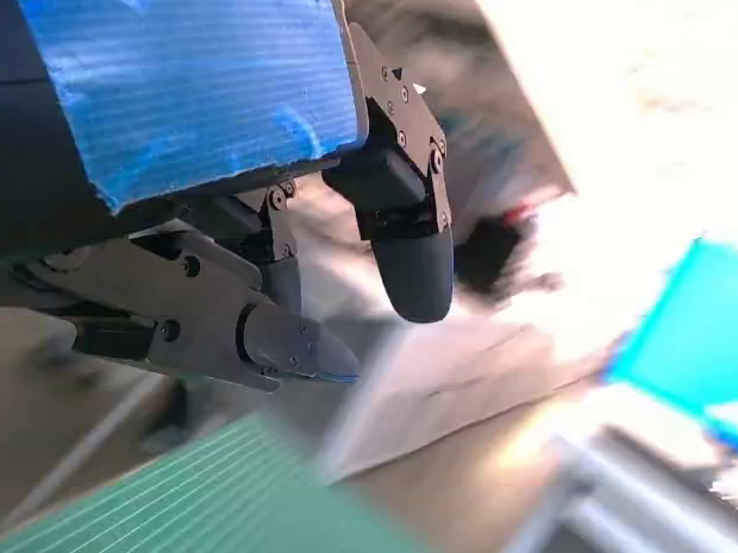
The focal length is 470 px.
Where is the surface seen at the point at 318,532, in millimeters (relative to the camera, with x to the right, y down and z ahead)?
(-39, 199, 360)

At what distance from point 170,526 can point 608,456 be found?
80.5 centimetres

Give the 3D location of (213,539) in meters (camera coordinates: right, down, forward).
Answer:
(-0.103, 0.175, 0.306)

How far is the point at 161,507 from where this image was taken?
1.012ft

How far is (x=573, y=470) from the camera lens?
3.028ft

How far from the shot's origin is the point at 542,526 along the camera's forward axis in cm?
103.9

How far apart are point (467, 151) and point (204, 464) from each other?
1.237 meters

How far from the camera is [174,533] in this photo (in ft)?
0.969

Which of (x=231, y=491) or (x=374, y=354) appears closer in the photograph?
(x=231, y=491)

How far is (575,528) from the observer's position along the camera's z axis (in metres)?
0.958

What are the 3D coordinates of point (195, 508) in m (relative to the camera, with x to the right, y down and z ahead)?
(-0.121, 0.162, 0.321)

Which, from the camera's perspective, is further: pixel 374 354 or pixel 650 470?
pixel 374 354

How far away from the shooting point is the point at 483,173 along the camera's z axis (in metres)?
1.387

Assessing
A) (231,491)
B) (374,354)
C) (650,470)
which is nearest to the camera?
(231,491)

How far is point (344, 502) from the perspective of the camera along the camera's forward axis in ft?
1.336

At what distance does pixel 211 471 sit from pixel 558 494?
856mm

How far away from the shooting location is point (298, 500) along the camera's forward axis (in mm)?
381

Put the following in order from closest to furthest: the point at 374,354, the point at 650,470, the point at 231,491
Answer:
1. the point at 231,491
2. the point at 650,470
3. the point at 374,354

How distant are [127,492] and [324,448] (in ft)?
3.632

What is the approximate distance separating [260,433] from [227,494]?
0.089 metres

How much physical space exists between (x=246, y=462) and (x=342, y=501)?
0.091 m

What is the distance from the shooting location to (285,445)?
44.0 cm
